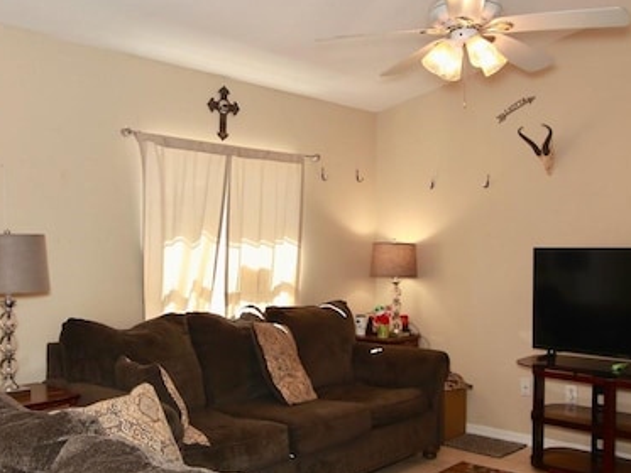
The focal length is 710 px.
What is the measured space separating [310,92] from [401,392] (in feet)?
7.52

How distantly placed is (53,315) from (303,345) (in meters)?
1.55

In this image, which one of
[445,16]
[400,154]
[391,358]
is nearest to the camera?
[445,16]

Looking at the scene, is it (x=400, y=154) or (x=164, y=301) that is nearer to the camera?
(x=164, y=301)

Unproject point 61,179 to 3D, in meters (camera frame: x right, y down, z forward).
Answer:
(-1.37, -0.31, 3.77)

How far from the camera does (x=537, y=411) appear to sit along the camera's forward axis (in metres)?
4.47

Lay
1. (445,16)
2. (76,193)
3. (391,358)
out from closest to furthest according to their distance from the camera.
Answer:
(445,16) → (76,193) → (391,358)

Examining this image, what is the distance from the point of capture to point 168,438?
230cm

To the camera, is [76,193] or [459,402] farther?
[459,402]

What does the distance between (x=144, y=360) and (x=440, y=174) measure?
295cm

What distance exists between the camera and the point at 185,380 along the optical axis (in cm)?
372

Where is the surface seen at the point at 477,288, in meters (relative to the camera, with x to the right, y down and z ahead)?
(1.19, 0.38, 5.34)

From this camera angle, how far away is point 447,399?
16.4 feet

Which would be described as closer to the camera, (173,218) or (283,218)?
(173,218)

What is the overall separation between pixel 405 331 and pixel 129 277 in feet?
7.80

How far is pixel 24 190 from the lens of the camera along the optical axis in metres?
3.60

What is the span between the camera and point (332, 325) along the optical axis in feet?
15.6

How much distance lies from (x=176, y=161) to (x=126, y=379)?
1.62 m

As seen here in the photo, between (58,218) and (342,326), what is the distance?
6.63 feet

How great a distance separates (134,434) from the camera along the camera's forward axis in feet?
7.04

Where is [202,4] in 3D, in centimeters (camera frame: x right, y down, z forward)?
(-59, -120, 366)

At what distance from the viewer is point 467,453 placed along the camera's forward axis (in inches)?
189

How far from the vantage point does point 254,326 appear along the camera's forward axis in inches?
163
